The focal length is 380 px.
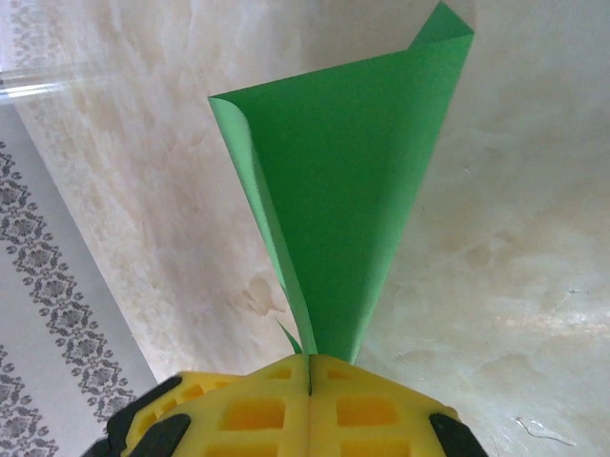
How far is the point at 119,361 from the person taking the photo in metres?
0.691

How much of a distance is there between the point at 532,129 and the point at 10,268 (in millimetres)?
781

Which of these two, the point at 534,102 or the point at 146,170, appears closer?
the point at 534,102

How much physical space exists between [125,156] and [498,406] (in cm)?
32.6

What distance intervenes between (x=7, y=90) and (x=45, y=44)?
13.87 inches

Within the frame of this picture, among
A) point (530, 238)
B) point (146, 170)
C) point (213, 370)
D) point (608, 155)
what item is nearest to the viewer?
point (608, 155)

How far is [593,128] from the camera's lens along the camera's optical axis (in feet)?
0.286

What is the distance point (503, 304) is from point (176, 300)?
1.081ft

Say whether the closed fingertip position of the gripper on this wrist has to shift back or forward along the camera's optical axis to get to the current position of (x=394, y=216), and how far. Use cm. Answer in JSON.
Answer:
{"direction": "forward", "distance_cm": 3.3}

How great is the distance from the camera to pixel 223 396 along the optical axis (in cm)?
7.0

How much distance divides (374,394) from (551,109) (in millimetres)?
80

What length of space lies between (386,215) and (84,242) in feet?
2.372

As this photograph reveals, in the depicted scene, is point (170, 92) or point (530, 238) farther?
point (170, 92)

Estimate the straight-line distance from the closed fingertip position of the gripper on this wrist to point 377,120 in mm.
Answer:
73

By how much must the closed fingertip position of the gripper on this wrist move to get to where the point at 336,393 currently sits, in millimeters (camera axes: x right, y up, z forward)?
(5, 5, -23)

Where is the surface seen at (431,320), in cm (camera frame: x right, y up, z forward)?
(5.0, -3.5, 14.7)

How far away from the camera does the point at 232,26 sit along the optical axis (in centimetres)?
16.3

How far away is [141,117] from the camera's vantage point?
0.885 feet

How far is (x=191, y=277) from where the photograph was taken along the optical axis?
12.78 inches

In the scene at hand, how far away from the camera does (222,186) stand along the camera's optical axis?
22.3cm

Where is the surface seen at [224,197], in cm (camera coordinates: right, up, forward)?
(-4.9, 2.1, 22.8)

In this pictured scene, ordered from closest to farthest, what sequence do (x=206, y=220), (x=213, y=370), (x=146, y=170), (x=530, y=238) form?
(x=530, y=238)
(x=206, y=220)
(x=146, y=170)
(x=213, y=370)

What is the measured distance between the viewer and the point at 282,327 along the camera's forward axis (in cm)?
23.8

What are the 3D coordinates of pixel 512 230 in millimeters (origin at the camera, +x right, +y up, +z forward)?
(61, 1, 110)

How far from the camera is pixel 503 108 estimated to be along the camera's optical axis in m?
0.099

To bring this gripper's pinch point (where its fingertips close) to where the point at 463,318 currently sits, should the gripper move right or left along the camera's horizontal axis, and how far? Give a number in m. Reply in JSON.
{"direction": "right", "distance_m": 0.057}
